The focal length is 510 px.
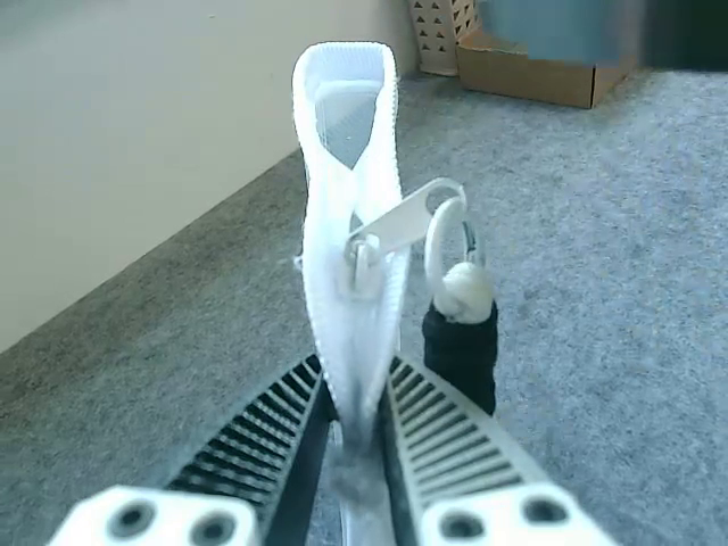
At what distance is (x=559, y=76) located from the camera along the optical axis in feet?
2.098

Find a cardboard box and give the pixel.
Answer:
(535, 71)

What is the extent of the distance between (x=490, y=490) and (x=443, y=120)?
65.7 centimetres

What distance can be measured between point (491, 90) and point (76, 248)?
56.5cm

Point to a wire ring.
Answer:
(446, 233)

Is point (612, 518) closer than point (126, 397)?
Yes

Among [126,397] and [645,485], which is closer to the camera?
[645,485]

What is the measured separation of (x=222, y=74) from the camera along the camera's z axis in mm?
632

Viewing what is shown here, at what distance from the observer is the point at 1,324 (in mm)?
549

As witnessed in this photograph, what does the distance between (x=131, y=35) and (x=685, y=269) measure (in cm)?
57.5

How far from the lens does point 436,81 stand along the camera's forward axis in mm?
773

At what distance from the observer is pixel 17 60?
481mm

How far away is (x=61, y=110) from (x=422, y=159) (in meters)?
0.391

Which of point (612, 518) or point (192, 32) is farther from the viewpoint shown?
point (192, 32)

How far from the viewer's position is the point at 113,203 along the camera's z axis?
58.9 cm

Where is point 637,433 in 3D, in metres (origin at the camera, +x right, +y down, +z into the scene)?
(0.174, 0.103, 0.332)

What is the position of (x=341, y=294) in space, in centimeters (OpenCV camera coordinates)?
(-0.6, 0.5, 12.7)

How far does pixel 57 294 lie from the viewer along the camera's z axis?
0.579 m

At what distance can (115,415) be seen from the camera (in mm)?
445
